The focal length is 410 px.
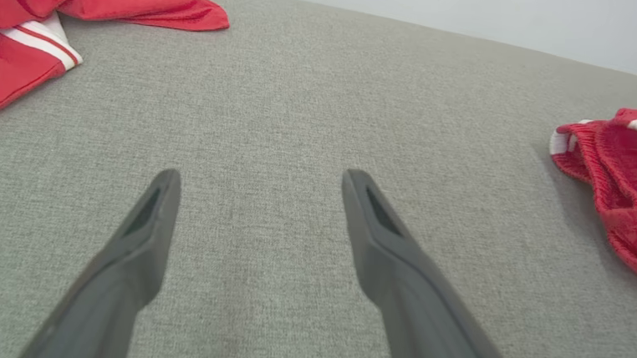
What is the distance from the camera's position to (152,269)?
0.08 metres

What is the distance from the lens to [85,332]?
6.1 cm

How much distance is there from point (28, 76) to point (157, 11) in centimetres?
11.7

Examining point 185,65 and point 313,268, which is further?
point 185,65

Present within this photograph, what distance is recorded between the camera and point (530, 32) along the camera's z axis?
69.5 cm

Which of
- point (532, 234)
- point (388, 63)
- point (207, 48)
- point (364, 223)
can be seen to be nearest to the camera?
point (364, 223)

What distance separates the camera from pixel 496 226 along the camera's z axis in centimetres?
25.4

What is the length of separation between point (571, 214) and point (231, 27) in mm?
271

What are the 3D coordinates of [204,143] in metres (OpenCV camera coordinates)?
(-0.064, -0.019, 0.222)

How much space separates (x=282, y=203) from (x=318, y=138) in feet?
0.19

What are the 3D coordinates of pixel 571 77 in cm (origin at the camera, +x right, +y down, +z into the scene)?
(27.1, -11.1, 47.0)

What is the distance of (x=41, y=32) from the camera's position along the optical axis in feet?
0.74

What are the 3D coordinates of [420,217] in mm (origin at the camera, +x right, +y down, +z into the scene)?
(55, 21, 238)

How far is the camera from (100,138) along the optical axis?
0.20 metres

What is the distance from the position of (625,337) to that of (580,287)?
0.100 feet

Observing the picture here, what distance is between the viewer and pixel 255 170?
8.70 inches

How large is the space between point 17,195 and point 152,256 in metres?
0.14

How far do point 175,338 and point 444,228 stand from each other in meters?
0.15

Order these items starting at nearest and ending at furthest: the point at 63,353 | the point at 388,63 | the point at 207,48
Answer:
the point at 63,353, the point at 207,48, the point at 388,63

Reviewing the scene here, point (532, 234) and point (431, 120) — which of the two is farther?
point (431, 120)

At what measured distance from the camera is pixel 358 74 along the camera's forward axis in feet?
1.04

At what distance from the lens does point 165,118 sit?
225mm

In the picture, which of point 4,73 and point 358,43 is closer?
point 4,73
